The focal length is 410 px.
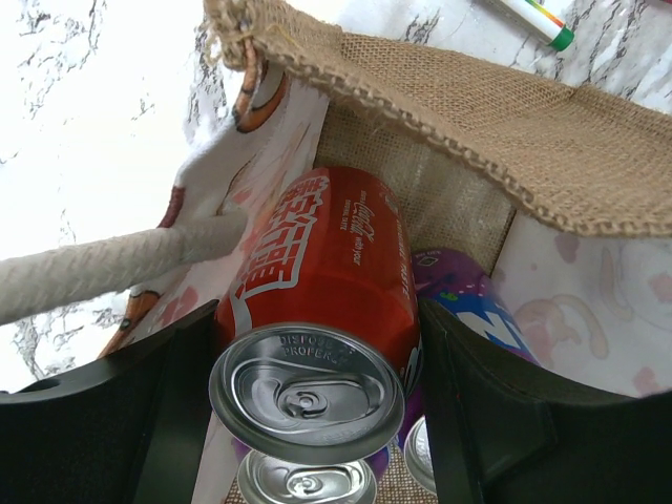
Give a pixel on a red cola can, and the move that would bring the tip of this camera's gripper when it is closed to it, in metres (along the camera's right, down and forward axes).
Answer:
(320, 284), offset (0.002, -0.012, -0.043)

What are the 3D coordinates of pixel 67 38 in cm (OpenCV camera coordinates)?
(-13.6, -11.0, 20.4)

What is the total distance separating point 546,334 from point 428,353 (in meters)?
0.107

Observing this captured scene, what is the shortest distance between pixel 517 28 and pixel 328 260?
6.22 inches

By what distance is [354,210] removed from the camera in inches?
5.64

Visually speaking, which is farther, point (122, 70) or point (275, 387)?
point (122, 70)

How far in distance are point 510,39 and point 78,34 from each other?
212 millimetres

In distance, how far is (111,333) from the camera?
27.6cm

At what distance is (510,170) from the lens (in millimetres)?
75

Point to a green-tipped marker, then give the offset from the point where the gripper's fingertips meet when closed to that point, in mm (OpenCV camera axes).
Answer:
(536, 19), offset (94, -124, 31)

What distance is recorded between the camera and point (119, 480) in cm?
7.3

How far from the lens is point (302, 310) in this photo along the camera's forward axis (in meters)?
0.102

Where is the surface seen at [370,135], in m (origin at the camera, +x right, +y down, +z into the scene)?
(0.016, -0.063, 0.213)

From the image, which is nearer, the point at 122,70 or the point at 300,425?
the point at 300,425

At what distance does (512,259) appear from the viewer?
220 millimetres

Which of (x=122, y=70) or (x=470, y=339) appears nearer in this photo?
(x=470, y=339)

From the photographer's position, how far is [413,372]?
0.379 ft

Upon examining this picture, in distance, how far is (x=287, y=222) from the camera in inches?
5.31

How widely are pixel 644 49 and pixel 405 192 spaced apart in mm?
128
